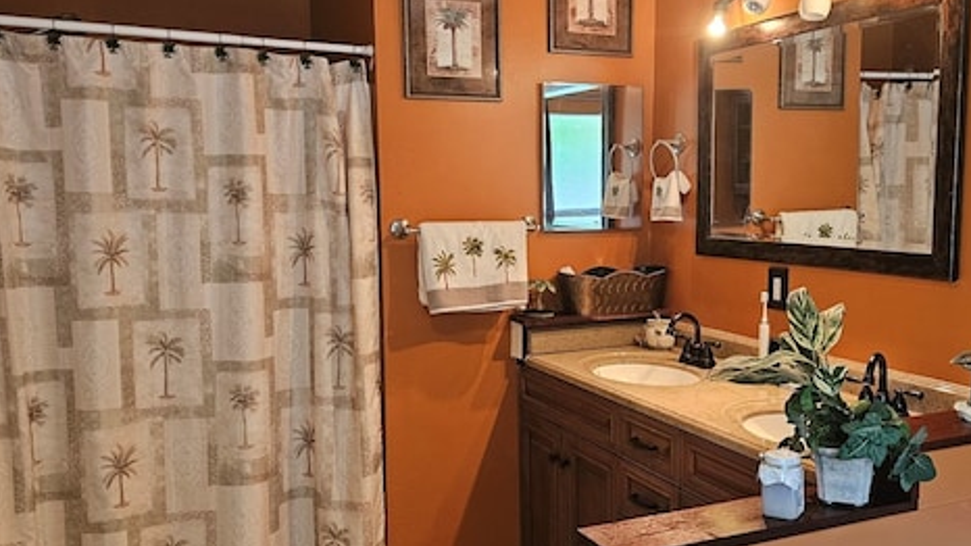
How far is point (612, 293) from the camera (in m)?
3.070
